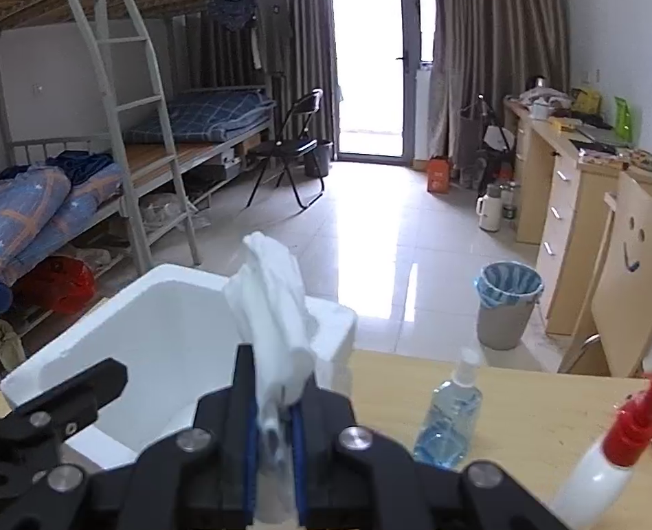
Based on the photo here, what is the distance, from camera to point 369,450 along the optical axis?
0.253 feet

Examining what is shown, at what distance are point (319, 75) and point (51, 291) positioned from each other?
2.749 meters

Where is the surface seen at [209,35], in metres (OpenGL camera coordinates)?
(-1.012, 2.102, -3.339)

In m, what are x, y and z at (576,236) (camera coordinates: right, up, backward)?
(0.952, 0.097, -1.385)

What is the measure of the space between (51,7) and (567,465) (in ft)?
8.113

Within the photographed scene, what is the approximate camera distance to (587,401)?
1.280 ft

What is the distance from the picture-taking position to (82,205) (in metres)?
1.499

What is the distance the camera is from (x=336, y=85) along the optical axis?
11.158 ft

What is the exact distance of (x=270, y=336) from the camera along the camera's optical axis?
11.2 centimetres

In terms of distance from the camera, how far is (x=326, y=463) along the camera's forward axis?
0.078 m

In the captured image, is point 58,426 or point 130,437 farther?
point 130,437

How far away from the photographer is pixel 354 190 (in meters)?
3.109

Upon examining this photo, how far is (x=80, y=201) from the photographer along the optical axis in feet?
4.877

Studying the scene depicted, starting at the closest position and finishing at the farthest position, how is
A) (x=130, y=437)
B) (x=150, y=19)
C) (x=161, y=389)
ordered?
(x=130, y=437), (x=161, y=389), (x=150, y=19)

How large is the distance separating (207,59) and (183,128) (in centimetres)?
110.7

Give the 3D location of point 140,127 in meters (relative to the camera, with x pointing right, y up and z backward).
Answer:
(-1.412, 1.064, -2.903)

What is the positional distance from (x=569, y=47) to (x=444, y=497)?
3622mm

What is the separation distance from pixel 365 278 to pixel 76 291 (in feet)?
4.389

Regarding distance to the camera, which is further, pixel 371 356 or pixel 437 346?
pixel 437 346

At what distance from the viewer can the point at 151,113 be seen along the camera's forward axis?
122.80 inches

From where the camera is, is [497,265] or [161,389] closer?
[161,389]

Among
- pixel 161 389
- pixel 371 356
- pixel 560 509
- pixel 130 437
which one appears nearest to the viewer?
pixel 560 509

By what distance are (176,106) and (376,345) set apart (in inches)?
101.76
